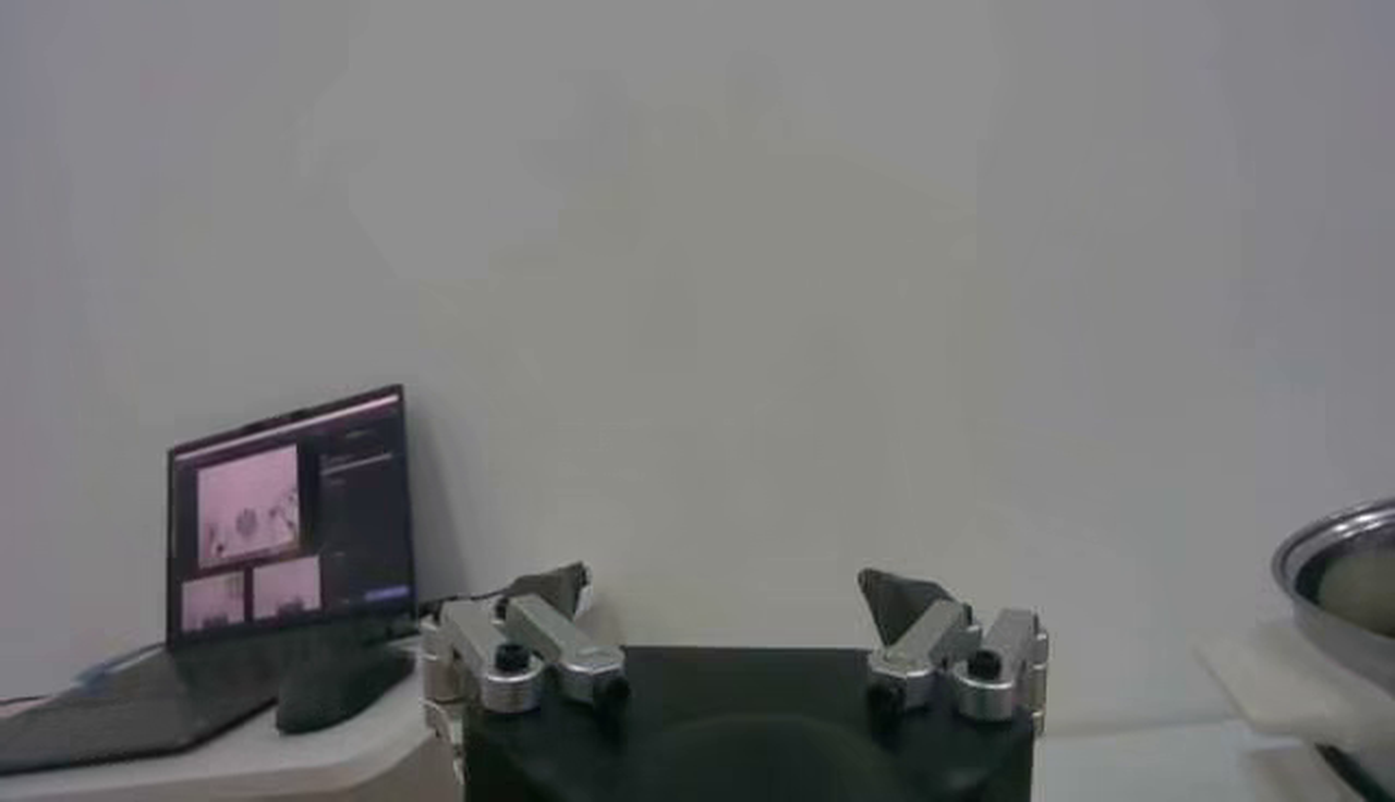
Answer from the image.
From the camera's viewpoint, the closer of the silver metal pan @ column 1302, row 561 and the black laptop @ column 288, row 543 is the silver metal pan.
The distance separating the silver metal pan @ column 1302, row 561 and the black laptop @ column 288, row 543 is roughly 34.9 inches.
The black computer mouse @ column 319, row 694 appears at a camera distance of 19.4 inches.
